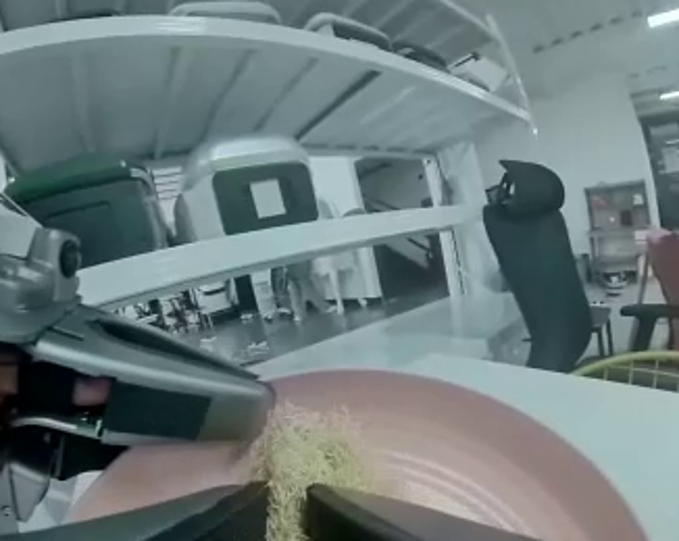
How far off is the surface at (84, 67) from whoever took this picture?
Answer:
43.1 centimeters
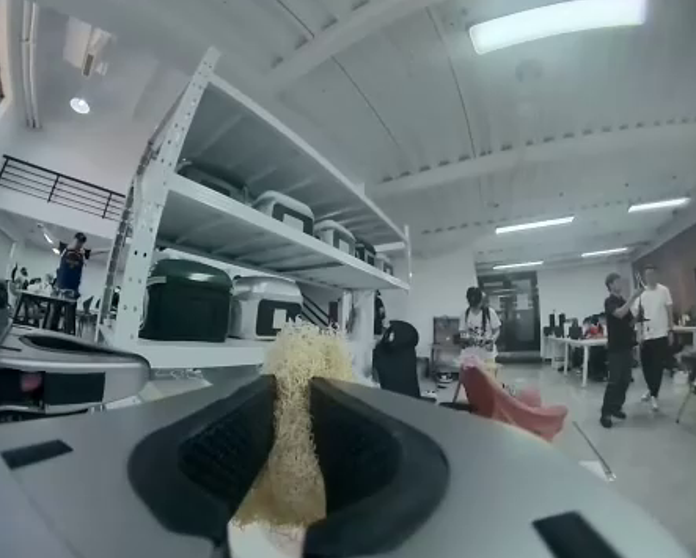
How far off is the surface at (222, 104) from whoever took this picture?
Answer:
63.6 centimeters
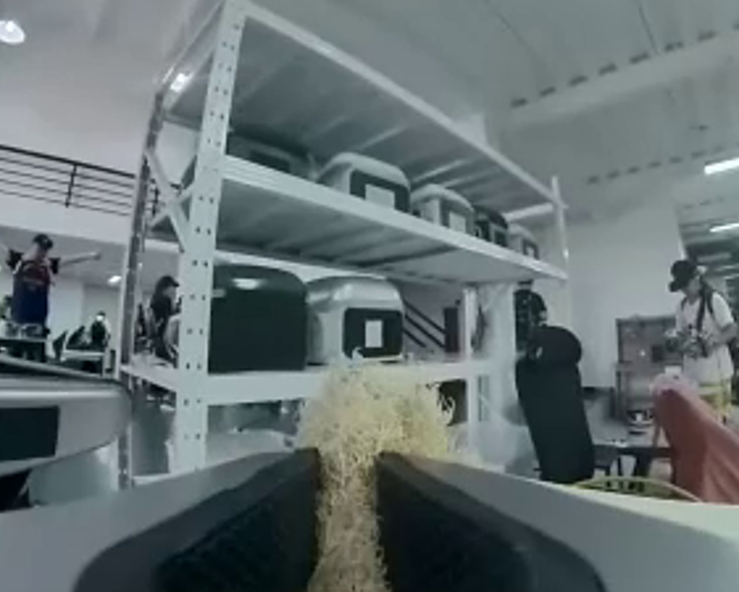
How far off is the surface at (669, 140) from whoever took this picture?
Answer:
317.7 centimeters
